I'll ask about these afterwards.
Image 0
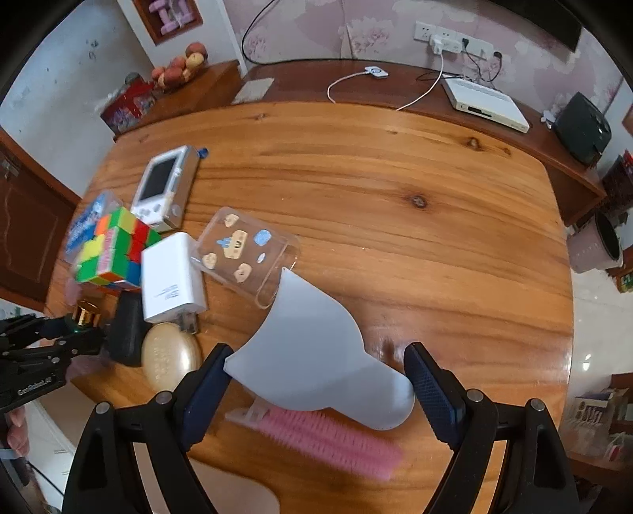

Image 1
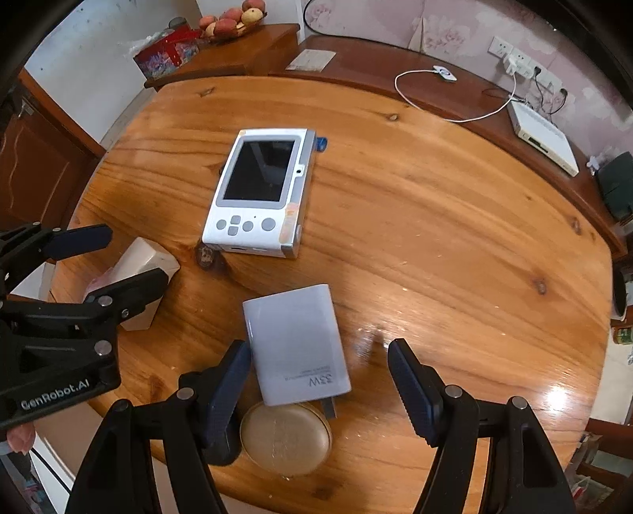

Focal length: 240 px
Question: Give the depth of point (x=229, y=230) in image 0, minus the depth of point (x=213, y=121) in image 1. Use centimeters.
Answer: -3.3 cm

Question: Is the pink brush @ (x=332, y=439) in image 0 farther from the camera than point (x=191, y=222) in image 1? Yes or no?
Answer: no

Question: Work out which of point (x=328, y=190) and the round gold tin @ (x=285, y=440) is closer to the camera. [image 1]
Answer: the round gold tin @ (x=285, y=440)

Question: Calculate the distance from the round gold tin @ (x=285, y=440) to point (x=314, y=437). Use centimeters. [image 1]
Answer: 1.6 cm

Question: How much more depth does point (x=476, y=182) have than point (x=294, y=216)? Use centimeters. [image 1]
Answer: 2.8 cm

